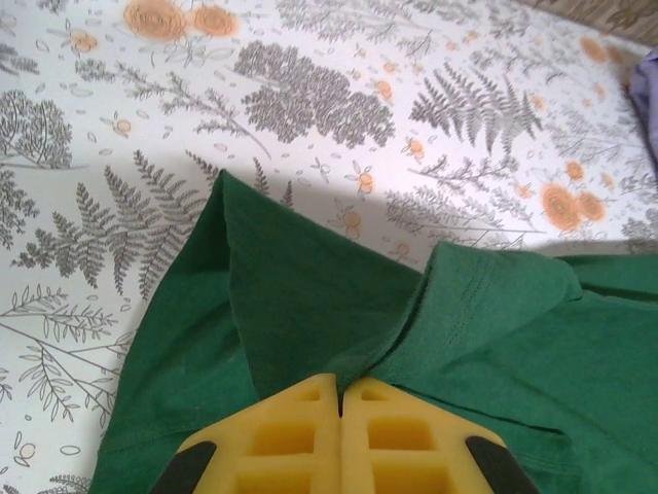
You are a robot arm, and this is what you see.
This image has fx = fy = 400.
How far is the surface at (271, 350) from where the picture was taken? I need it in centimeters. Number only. 20.2
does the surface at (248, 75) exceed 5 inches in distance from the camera Yes
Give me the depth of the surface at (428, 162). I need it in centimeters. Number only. 32.5
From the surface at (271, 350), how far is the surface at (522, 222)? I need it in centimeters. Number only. 24.7
